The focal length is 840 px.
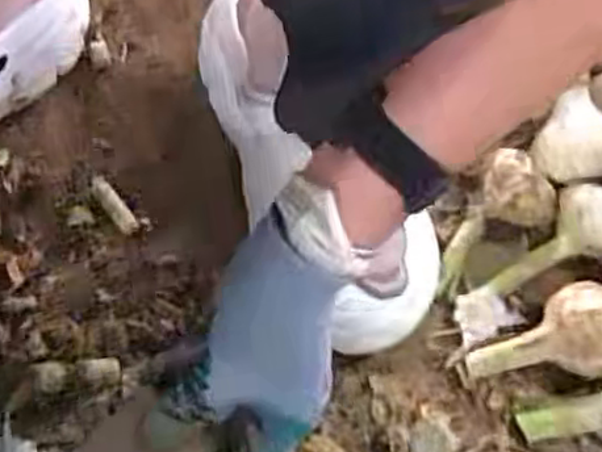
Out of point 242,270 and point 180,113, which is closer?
point 242,270

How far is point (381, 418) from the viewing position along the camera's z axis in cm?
51.7

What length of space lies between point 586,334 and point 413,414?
0.112 meters

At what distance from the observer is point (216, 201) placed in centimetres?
57.4

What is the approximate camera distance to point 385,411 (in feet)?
1.694

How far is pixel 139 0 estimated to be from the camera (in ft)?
2.077

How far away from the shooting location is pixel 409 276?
1.665 feet

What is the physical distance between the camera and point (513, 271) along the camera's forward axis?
1.896 ft

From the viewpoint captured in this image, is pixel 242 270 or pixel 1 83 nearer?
pixel 242 270

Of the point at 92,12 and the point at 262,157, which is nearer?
the point at 262,157

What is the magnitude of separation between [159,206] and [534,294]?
25.4 centimetres

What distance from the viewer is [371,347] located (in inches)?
20.08

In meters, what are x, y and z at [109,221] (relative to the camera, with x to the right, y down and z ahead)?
(-0.130, -0.003, 0.557)

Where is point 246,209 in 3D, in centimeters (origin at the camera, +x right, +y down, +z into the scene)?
(-3.8, -1.2, 56.8)

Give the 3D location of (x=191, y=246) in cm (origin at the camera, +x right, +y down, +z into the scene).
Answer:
(-7.4, 1.3, 55.7)

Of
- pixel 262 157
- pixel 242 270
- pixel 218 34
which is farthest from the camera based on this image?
pixel 218 34

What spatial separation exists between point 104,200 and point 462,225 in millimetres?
244

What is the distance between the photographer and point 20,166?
1.849 ft

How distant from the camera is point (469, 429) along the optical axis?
536 mm

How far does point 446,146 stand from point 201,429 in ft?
0.660

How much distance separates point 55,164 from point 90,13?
12.1 cm

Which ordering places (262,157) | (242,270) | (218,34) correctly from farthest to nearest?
(218,34)
(262,157)
(242,270)

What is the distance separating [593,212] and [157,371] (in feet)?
0.975
